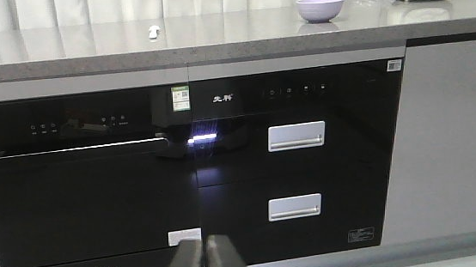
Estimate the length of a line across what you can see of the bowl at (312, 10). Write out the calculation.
Actual size ~ 11.0 cm
Opposite edges: (298, 10), (339, 10)
Size in pixels = 339 - 298 = 41 px
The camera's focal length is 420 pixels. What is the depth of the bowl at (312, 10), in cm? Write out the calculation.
Depth = focal length * actual size / size in pixels = 420 * 11.0 / 41 = 112.7 cm
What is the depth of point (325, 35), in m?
1.059
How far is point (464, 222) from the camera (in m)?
1.413
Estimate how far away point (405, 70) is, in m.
1.149
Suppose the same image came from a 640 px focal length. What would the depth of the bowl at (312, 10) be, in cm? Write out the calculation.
Depth = focal length * actual size / size in pixels = 640 * 11.0 / 41 = 171.7 cm
